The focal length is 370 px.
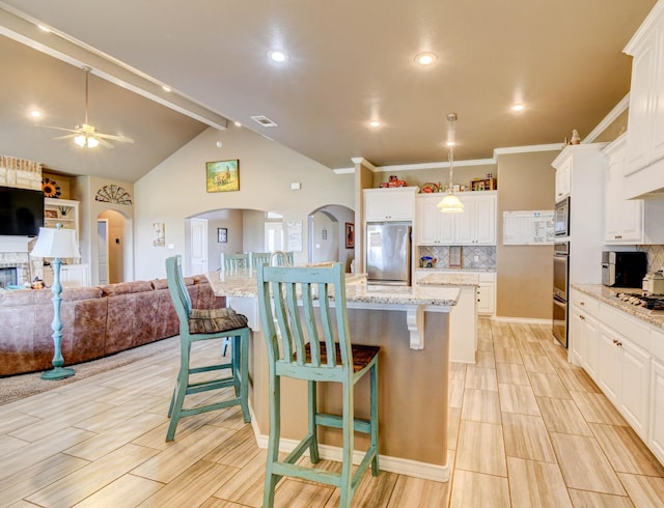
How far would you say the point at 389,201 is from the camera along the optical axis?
644 cm

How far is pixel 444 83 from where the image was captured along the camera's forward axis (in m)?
3.45

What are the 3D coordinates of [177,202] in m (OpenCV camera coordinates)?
(-3.62, -1.21, 8.80)

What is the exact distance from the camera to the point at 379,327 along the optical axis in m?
2.09

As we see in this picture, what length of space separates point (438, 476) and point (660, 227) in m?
2.66

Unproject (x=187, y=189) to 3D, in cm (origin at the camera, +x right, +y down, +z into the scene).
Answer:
(-338, -151, 873)

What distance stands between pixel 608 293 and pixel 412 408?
7.25 ft

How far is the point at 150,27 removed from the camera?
8.54 feet

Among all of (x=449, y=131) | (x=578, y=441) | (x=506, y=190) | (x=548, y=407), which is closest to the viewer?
(x=578, y=441)

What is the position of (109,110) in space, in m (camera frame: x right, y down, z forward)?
(-4.09, -2.64, 6.87)

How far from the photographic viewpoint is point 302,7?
7.80ft

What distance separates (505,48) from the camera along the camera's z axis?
2828 millimetres

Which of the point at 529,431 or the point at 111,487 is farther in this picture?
the point at 529,431

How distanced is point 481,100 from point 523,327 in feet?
11.4

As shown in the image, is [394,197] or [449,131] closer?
[449,131]

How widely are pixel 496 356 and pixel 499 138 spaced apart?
2.97 m

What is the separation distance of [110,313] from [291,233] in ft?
13.6

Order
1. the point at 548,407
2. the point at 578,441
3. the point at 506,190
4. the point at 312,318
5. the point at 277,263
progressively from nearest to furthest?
1. the point at 312,318
2. the point at 578,441
3. the point at 548,407
4. the point at 277,263
5. the point at 506,190

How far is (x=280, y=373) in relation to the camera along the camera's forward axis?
1.71m

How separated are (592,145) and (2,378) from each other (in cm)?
617

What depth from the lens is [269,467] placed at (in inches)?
66.3

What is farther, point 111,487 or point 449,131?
point 449,131

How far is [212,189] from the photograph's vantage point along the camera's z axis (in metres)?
8.42
